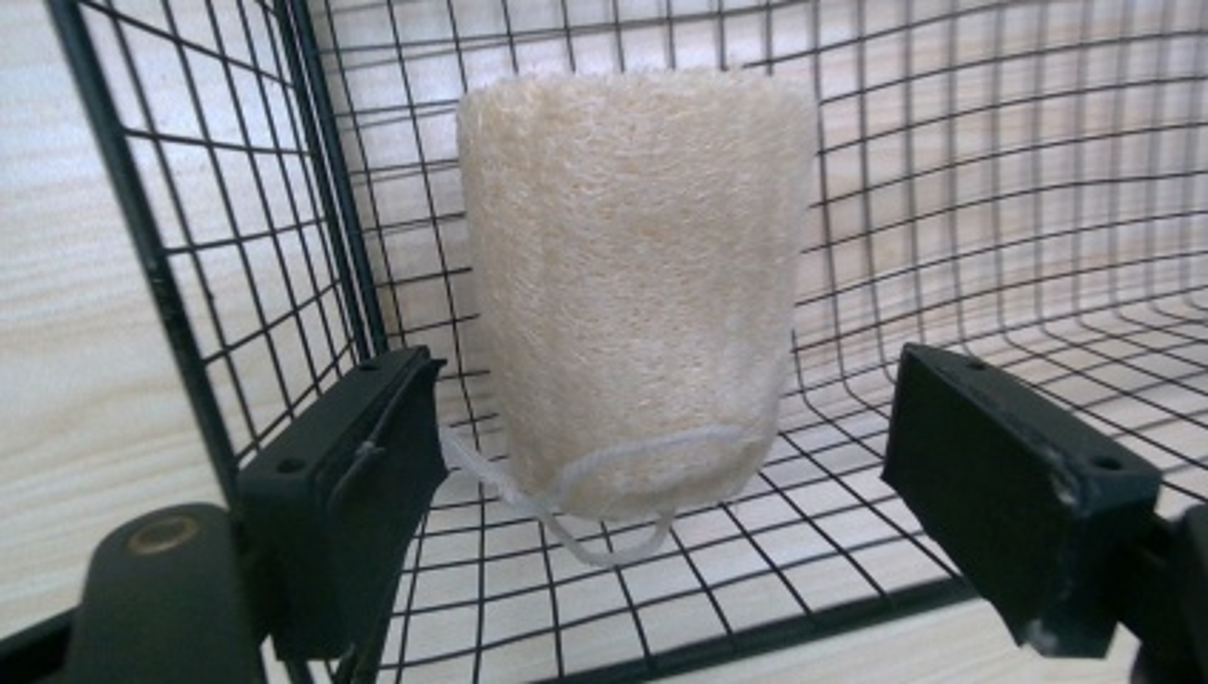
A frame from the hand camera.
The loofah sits 9.4 centimeters from the camera.
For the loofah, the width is 5.6 centimeters.
